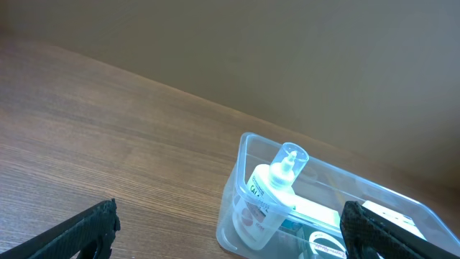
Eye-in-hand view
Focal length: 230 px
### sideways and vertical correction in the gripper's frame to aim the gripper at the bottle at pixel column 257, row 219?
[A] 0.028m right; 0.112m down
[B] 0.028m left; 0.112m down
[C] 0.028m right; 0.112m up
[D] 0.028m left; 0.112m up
[A] 0.028m right; 0.112m down

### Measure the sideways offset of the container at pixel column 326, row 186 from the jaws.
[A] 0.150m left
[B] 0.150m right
[B] 0.150m right

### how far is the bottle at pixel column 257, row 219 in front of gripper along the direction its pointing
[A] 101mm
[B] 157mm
[A] 101mm

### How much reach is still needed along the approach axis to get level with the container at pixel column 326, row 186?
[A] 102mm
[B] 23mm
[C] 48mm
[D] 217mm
[D] 217mm

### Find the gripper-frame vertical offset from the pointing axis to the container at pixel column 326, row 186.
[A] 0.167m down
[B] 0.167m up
[A] 0.167m down

